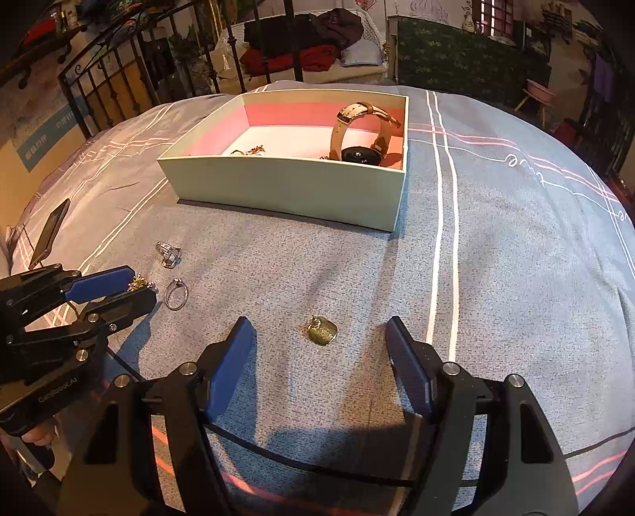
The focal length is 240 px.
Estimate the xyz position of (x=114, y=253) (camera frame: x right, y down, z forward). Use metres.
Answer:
(-0.192, -0.003, 0.174)

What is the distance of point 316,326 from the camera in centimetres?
12.0

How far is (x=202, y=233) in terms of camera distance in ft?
0.56

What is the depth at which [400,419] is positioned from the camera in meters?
0.09

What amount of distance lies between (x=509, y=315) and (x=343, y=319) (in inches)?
3.97

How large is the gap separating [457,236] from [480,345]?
7.7 cm

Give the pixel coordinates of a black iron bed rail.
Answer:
(119, 68)

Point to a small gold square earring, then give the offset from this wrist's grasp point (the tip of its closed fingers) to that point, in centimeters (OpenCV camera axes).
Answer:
(322, 335), offset (0.2, 0.3, -1.2)

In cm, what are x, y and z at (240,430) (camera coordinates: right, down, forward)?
(-3.6, 8.1, 8.9)

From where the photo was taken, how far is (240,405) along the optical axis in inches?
3.84

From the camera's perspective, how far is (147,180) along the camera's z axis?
26.2 cm

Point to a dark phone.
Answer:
(50,230)

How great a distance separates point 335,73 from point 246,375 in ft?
4.80

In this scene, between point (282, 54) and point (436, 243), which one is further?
point (282, 54)

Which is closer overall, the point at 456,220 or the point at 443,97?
the point at 456,220

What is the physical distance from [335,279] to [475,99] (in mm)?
2720

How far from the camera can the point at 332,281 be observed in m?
0.14

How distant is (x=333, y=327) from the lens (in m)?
0.12

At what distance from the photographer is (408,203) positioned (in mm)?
170

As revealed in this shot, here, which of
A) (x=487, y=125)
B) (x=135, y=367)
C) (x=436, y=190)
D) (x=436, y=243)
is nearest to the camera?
(x=135, y=367)
